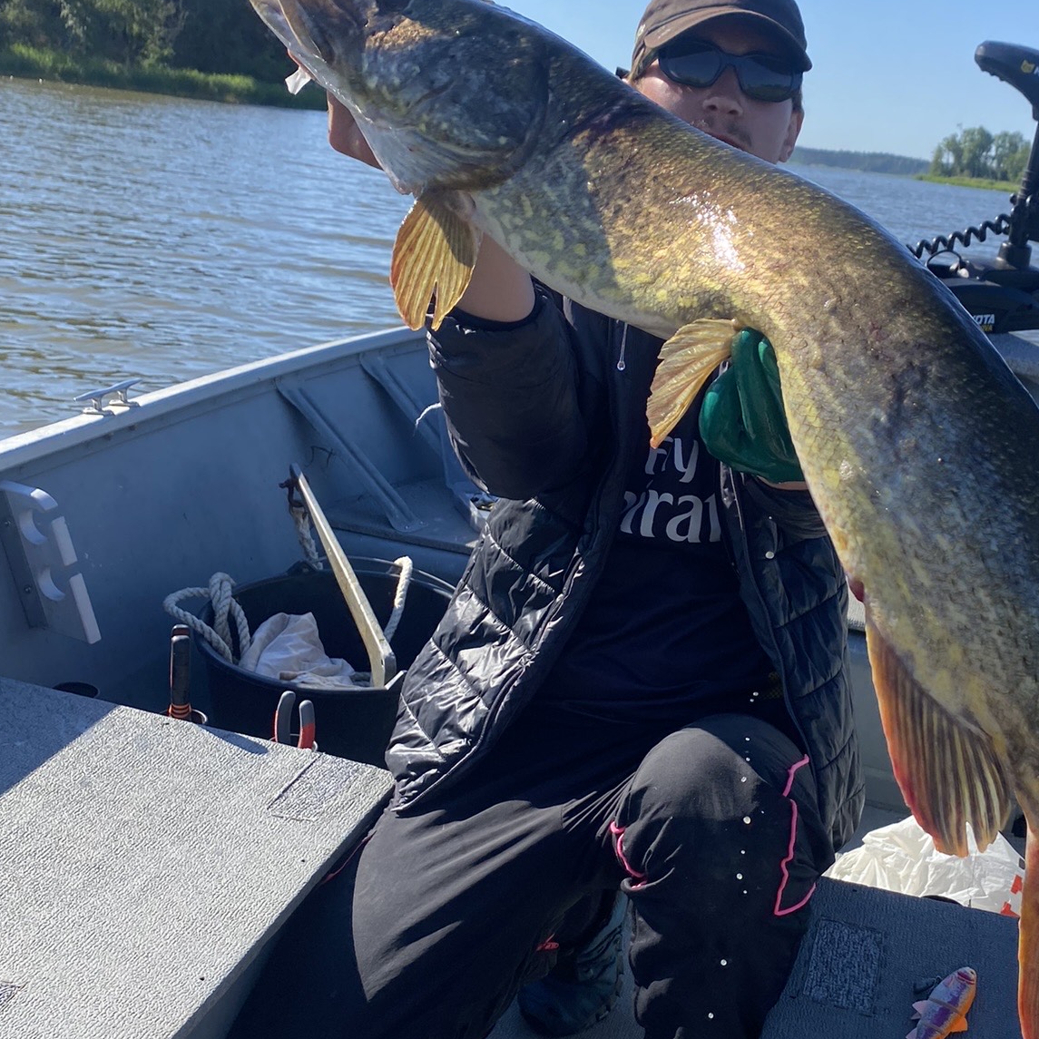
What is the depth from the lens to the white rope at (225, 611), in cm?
348.6
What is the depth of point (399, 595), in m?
3.690
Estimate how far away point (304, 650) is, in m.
3.516
